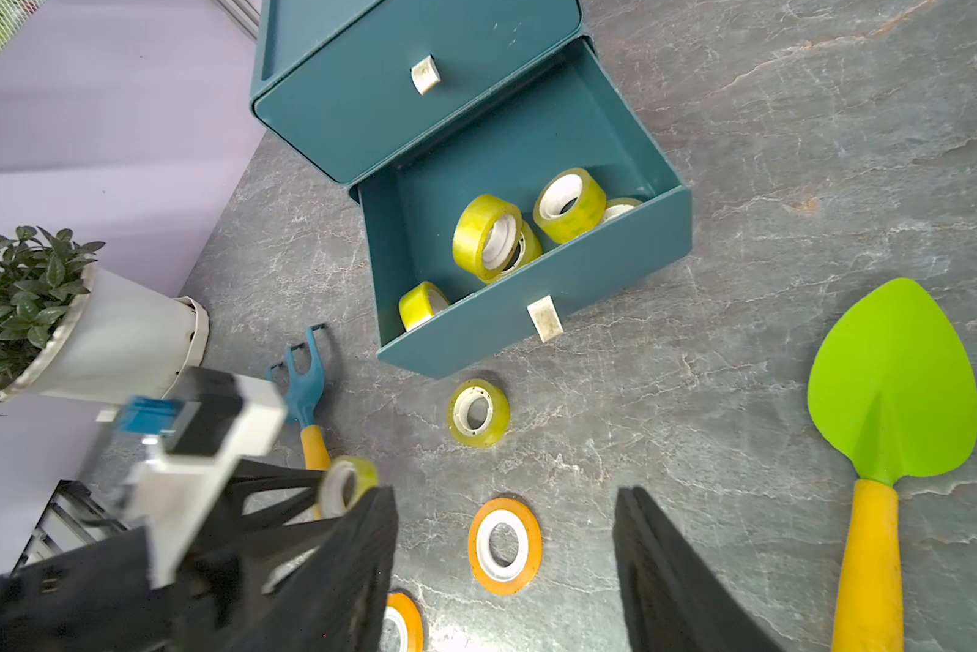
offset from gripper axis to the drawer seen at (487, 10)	left: 0.4 inches, up: 4.4 inches
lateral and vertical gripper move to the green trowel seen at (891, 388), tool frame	right: 8.7 inches, down: 2.7 inches
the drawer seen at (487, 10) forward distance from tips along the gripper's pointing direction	8.0 inches
